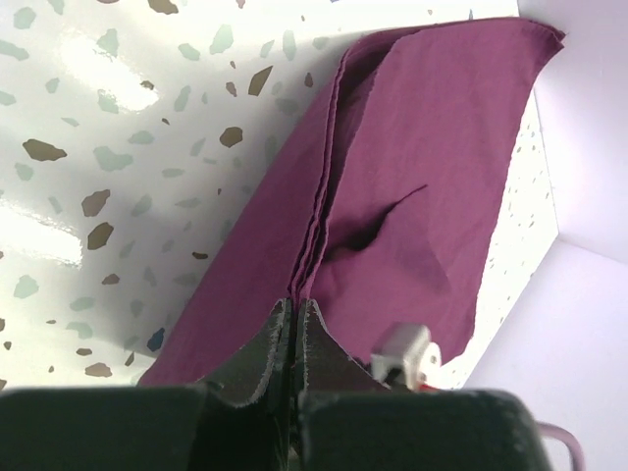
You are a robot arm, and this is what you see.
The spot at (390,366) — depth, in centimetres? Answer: 22.1 centimetres
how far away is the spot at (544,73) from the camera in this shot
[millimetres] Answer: 525 millimetres
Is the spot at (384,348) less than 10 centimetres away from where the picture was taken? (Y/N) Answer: N
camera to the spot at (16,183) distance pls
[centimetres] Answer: 20.6 centimetres
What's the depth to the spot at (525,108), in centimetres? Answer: 56.7 centimetres
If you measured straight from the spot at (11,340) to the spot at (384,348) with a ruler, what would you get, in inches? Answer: 9.1 inches
